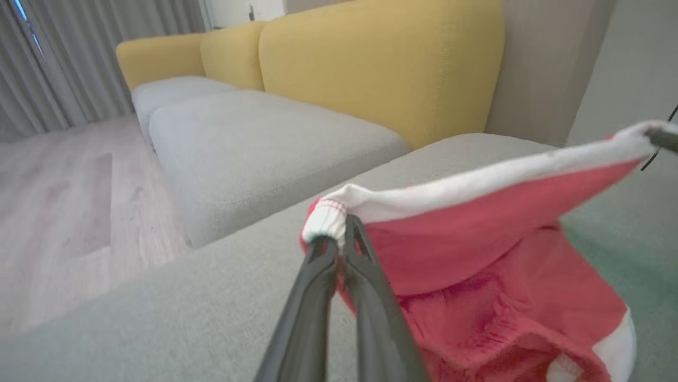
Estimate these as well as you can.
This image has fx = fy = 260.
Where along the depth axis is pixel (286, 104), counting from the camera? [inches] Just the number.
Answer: 39.6
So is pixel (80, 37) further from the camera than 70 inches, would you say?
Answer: yes
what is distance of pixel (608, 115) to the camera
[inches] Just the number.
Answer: 30.5
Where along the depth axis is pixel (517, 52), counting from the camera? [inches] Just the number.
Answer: 28.7
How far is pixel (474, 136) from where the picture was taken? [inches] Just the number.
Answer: 24.5
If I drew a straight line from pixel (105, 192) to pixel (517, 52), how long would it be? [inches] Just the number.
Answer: 70.1
